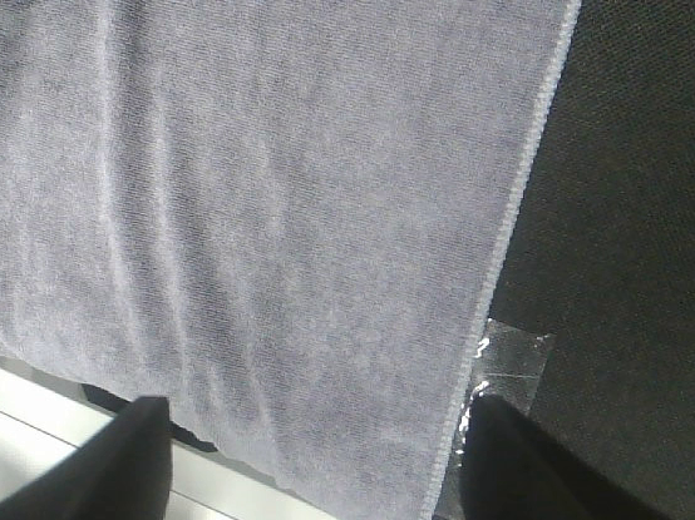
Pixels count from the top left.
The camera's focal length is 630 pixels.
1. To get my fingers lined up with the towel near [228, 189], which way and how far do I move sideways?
left: 3.6 centimetres
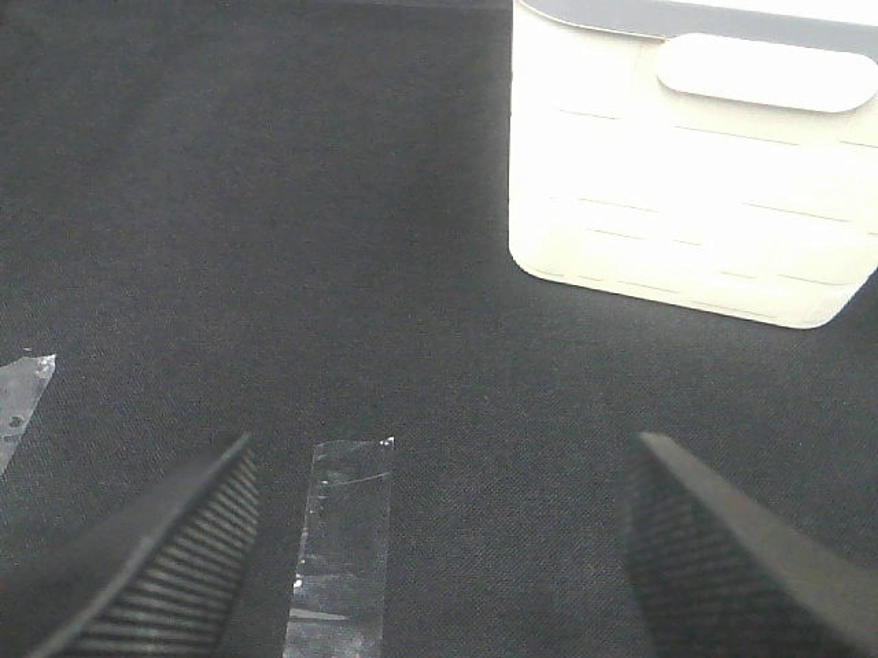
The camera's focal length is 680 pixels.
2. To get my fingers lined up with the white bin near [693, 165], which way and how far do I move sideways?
right: 13.1 centimetres
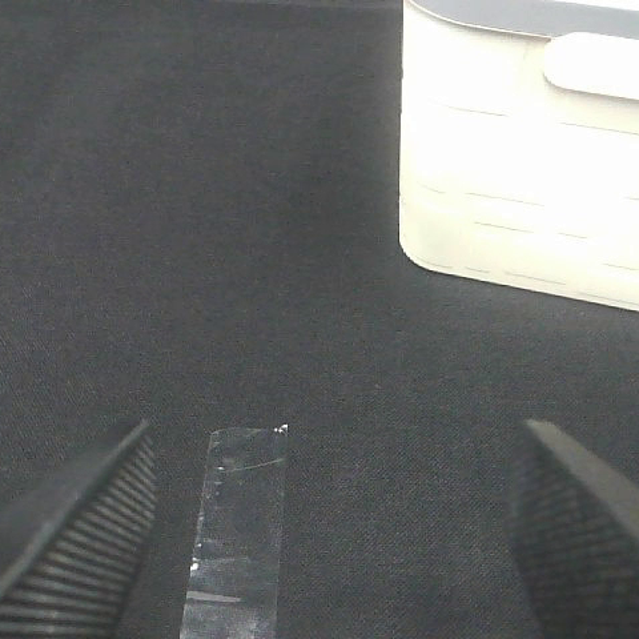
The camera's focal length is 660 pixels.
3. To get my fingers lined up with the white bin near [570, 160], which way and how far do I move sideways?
right: 12.8 centimetres
